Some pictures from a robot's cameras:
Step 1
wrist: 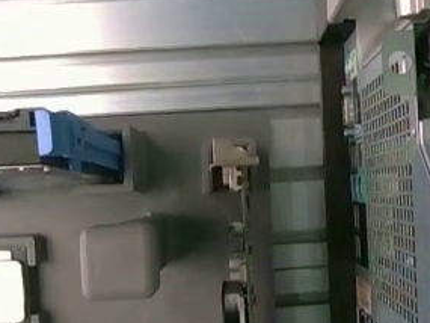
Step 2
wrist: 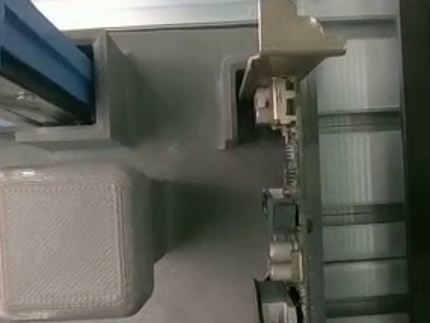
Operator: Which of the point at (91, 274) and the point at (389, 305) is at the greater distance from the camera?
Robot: the point at (389, 305)
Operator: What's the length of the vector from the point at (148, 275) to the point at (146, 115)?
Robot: 14.5 cm
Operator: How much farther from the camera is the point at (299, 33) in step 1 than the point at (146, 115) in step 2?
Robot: 12.7 cm
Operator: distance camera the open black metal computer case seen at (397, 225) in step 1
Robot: 25.6 cm
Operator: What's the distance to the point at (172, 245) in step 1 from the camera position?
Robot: 37.3 cm
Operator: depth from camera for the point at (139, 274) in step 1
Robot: 23.0 cm
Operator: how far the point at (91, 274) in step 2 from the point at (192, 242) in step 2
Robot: 14.4 cm
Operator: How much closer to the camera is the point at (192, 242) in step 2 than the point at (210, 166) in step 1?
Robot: 8.3 cm
